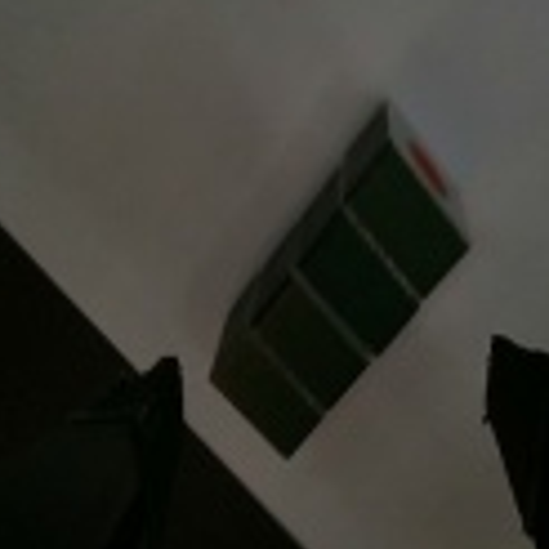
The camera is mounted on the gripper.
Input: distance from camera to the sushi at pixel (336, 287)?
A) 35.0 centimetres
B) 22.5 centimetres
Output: B
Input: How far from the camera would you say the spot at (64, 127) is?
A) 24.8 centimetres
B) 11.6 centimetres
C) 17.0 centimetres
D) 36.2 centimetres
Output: A
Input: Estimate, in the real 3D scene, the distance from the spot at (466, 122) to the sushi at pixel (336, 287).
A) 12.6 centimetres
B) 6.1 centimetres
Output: B
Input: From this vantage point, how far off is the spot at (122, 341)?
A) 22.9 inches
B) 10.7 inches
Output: B
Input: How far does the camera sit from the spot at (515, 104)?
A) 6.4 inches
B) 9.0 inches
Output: B
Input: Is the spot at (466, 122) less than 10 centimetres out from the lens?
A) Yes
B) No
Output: B
